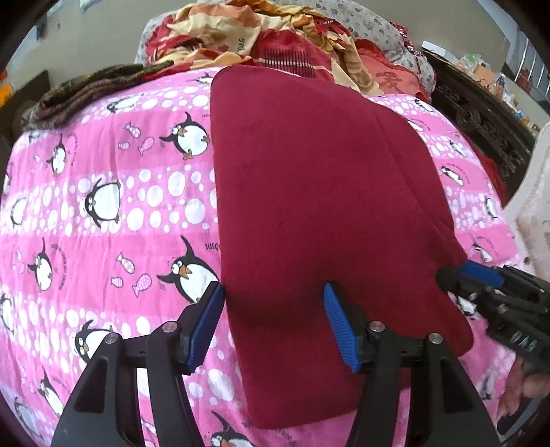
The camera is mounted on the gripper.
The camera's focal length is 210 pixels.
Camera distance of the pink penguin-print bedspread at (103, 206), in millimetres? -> roughly 160 millimetres
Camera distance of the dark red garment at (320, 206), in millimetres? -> roughly 138 millimetres
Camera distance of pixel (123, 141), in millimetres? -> roughly 165 millimetres
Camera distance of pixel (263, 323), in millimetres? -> roughly 119 millimetres
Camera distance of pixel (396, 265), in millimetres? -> roughly 135 millimetres
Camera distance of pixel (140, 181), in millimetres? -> roughly 171 millimetres
